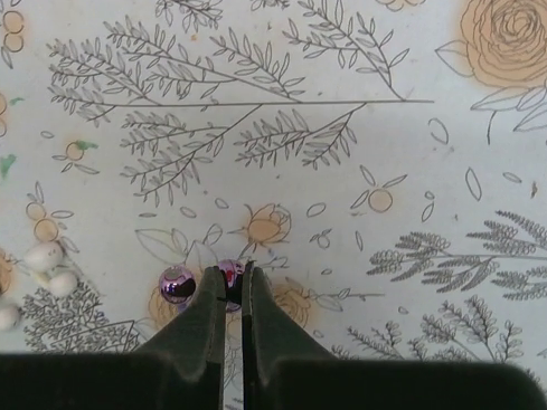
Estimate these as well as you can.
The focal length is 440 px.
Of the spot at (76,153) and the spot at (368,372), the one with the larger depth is the spot at (76,153).
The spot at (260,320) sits 9.6 cm from the camera.
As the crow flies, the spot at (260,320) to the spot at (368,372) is 6.5 cm.
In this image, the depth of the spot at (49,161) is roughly 19.1 cm.
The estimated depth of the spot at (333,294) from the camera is 19.0 cm.
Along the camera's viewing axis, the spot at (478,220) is 17.7 cm out.
